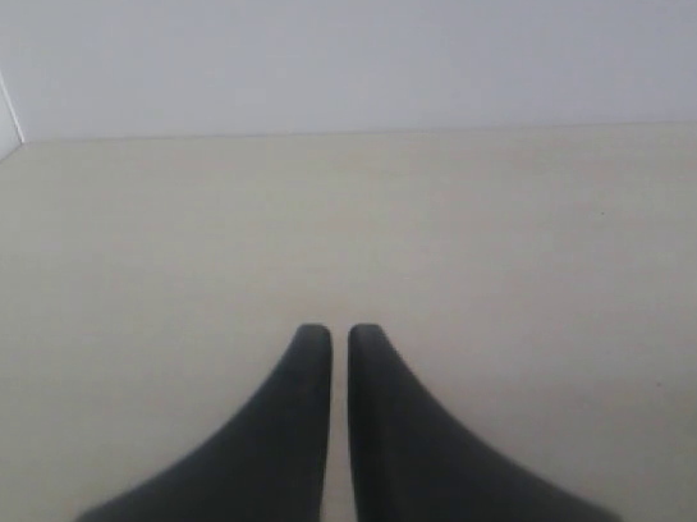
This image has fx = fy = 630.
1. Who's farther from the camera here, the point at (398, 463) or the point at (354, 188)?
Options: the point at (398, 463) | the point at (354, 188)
the point at (354, 188)
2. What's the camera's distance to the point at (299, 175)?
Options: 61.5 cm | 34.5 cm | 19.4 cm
61.5 cm
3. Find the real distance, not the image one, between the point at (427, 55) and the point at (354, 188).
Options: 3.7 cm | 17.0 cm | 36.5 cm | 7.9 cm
17.0 cm
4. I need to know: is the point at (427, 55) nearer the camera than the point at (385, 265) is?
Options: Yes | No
No
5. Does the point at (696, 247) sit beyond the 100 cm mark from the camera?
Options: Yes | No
No
